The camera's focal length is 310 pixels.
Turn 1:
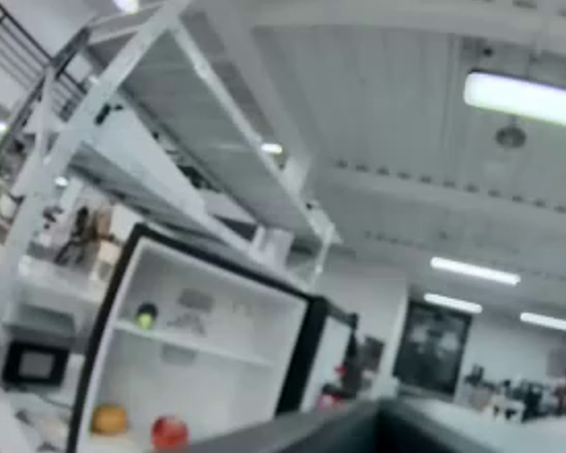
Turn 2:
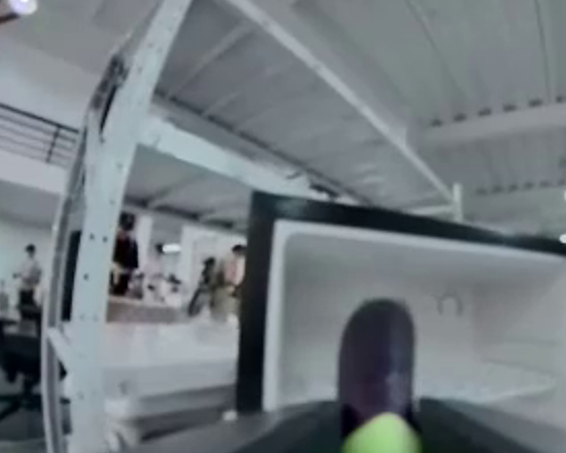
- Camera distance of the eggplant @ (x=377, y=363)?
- around 0.10 m
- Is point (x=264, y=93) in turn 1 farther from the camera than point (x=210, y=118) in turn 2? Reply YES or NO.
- YES
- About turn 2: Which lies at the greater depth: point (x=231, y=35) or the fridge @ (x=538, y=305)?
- point (x=231, y=35)
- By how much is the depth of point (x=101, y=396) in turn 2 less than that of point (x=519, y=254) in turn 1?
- 2.96 m
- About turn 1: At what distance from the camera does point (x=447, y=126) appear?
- around 2.11 m
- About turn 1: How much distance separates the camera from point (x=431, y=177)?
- around 2.83 m
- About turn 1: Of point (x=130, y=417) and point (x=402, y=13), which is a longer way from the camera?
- point (x=402, y=13)
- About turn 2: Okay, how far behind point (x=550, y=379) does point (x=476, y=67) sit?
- around 1.58 m
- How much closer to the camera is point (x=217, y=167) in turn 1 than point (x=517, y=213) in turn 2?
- 2.01 m
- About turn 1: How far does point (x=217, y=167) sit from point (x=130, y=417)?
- around 1.44 m
